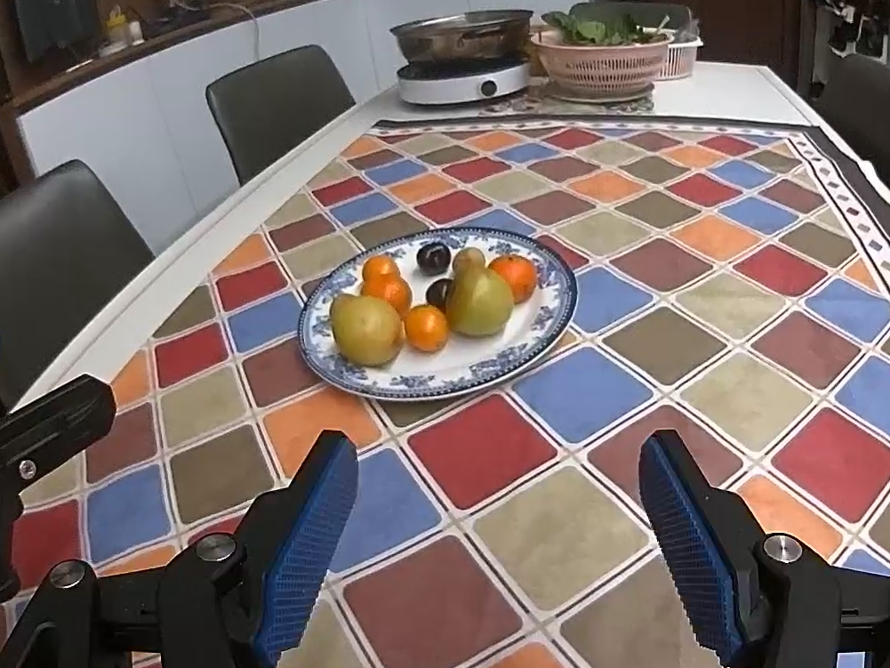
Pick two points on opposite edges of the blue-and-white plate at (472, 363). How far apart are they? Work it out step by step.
Real span ≈ 21.6 cm
Opposite edges: (300, 348), (575, 280)
Span in the image = √((575 - 300)² + (348 - 280)²) = 283 px
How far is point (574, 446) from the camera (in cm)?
30.8
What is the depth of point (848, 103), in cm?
74.6
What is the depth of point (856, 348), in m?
0.34
